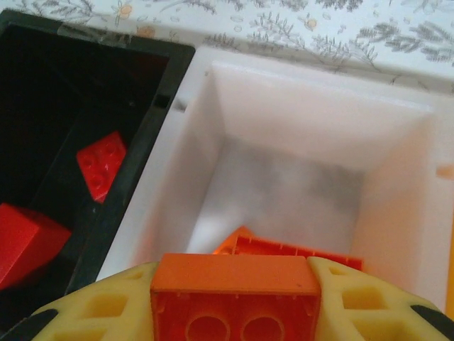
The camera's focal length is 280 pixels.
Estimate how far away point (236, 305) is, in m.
0.07
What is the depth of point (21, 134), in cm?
17.6
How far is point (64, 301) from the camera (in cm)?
6.7
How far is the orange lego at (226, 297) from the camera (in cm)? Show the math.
True size ≈ 4.1 cm
Endpoints: (151, 297), (319, 297)
Size in the image = 319 − 151 = 168 px
Distance = focal length × true size ÷ size in the image = 280 × 4.1 ÷ 168 = 6.8 cm
